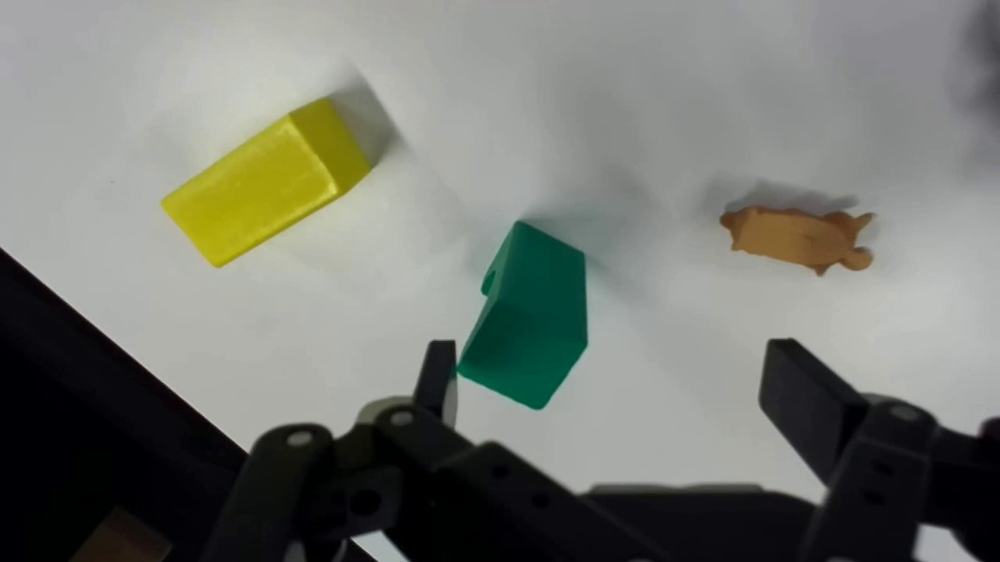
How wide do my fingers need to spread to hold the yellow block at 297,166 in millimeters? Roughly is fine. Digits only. 28
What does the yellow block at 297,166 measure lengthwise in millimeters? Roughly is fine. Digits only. 65
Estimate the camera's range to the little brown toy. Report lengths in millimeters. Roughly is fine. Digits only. 188
